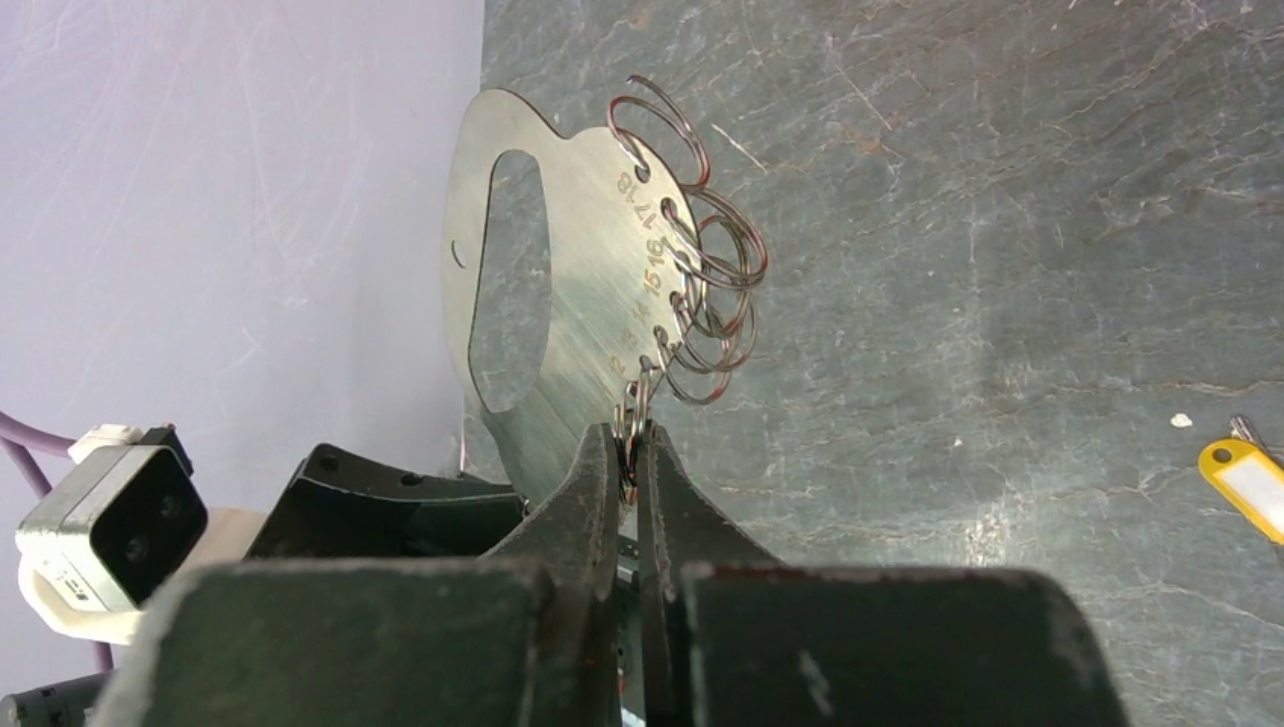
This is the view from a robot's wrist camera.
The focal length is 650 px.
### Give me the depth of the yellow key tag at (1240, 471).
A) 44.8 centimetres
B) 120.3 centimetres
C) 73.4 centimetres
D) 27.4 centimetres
D) 27.4 centimetres

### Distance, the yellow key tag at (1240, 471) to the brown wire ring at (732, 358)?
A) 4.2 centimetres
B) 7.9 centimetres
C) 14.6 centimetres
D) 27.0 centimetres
D) 27.0 centimetres

